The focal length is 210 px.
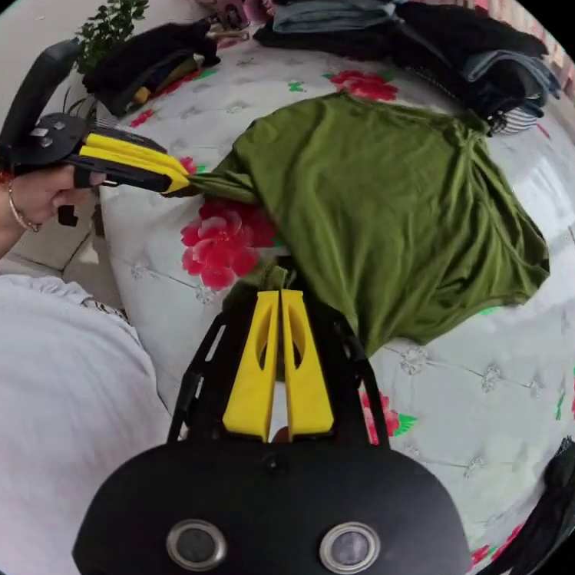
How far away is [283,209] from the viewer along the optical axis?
0.243 metres

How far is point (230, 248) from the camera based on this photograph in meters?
0.280

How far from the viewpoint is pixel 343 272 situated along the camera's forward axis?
8.74 inches

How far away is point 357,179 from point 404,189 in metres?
0.069

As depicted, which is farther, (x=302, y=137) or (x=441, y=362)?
(x=302, y=137)

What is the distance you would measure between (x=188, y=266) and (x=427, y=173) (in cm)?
38.6

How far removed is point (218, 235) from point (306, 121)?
0.247 m

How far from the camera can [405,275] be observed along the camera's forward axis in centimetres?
22.8

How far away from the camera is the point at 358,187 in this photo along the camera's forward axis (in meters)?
0.256

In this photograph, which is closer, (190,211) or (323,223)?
(323,223)

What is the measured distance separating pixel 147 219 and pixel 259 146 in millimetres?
223

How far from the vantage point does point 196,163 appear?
0.334 metres

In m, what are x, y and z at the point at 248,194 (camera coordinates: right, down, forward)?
(-0.048, -0.119, 0.259)

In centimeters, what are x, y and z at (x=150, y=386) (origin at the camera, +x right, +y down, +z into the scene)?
(-17.7, 12.8, 22.5)

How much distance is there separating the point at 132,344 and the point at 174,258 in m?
0.136

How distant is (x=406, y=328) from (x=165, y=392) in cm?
31.2

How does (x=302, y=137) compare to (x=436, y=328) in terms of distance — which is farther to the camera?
(x=302, y=137)

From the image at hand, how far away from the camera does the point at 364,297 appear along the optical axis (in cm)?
21.8

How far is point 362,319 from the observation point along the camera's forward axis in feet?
0.701

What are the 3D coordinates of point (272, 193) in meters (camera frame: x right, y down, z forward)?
(-0.017, -0.117, 0.252)

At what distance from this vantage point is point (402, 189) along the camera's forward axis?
26.1 cm
